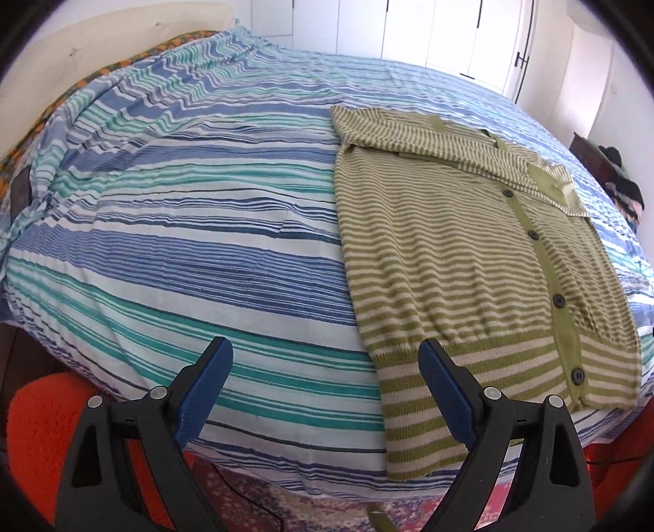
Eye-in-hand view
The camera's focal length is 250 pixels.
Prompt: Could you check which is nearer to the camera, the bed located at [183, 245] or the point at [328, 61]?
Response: bed located at [183, 245]

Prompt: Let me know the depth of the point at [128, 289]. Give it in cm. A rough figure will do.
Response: 16

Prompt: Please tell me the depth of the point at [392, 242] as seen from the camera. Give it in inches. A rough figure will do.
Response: 7

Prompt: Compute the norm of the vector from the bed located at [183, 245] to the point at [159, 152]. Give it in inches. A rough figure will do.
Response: 10

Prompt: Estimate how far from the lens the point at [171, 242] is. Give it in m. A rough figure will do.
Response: 0.19

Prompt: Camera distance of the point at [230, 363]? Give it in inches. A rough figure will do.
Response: 4

